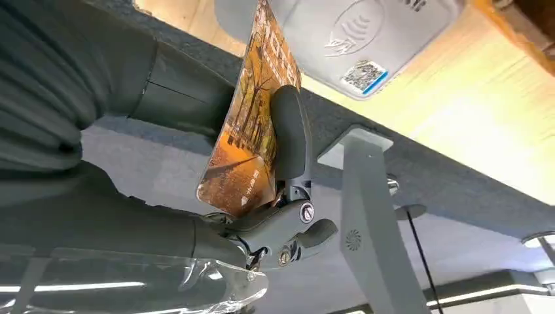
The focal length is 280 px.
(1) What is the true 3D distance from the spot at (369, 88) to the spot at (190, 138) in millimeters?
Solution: Straight line: 1323 millimetres.
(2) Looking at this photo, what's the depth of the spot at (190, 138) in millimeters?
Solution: 1415 millimetres.
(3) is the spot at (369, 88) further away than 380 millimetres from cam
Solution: no
